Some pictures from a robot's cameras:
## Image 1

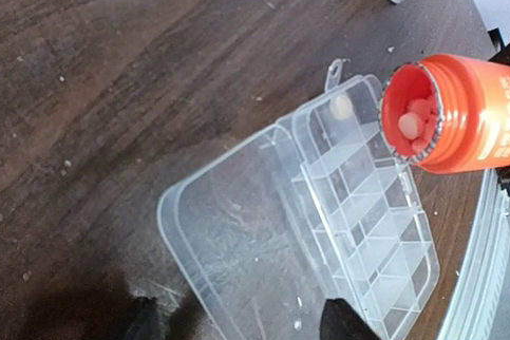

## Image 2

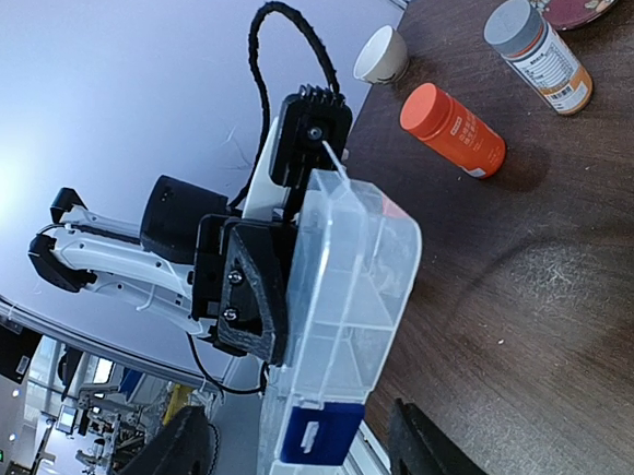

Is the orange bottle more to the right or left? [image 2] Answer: right
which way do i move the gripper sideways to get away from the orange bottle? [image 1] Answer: left
